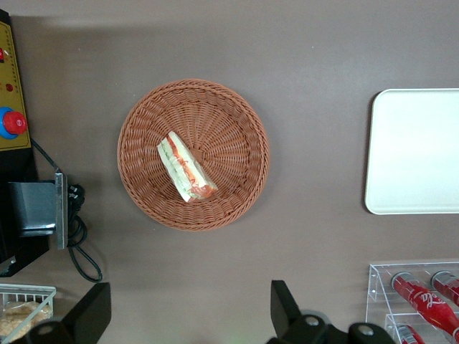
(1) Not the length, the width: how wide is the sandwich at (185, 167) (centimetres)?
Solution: I'd say 5.6 centimetres.
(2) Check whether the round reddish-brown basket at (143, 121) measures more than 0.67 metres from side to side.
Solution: Nope.
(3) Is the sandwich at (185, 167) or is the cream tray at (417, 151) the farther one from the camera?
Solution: The cream tray sits farther back.
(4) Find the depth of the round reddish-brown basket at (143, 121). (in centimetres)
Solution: Looks like 54.7 centimetres.
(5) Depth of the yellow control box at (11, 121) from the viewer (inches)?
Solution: I'd estimate 20.2 inches.
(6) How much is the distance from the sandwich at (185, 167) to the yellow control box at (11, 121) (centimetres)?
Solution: I'd say 33.7 centimetres.
